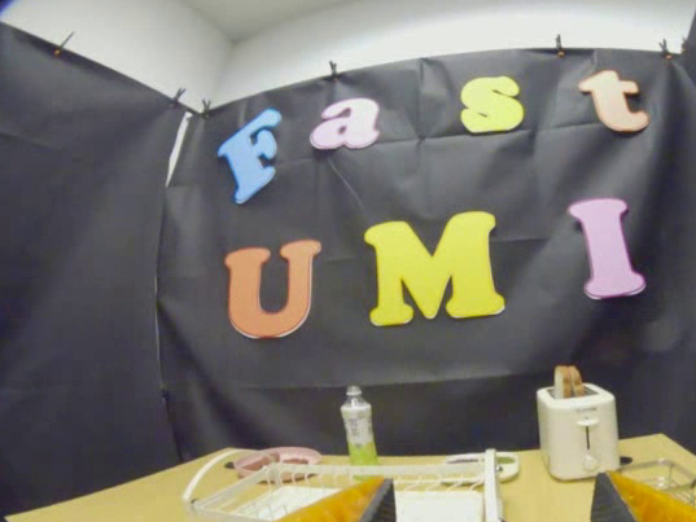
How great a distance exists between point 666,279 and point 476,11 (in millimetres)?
1387

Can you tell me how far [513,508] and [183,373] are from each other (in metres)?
1.049

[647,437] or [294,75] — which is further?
[294,75]

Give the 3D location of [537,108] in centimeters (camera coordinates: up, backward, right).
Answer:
(54.7, -108.2, 51.2)

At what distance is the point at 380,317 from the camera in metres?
1.040

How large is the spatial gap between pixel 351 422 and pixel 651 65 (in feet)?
5.009

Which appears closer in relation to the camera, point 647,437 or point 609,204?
point 647,437

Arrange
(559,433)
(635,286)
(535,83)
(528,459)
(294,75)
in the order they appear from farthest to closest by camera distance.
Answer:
1. (294,75)
2. (535,83)
3. (635,286)
4. (528,459)
5. (559,433)

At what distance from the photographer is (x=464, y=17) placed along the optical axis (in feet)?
4.427

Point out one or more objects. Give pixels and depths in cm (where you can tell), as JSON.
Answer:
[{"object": "small bottle", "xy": [359, 426], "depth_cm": 75.0}, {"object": "small clear wire basket", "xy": [660, 477]}, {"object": "white wire dish rack", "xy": [434, 498]}, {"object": "pink dish", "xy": [284, 455], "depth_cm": 87.8}, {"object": "cream toaster", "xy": [577, 430], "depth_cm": 54.2}]

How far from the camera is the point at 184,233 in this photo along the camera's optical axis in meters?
1.331

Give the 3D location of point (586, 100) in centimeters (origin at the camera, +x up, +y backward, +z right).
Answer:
(59.9, -103.7, 65.8)

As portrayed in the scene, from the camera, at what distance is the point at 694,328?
753 millimetres

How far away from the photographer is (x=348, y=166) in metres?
1.207

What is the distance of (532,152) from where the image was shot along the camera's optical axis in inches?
41.29

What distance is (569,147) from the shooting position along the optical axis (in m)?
1.005

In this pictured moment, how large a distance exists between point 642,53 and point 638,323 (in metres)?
1.112

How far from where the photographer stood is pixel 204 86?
1.632 metres
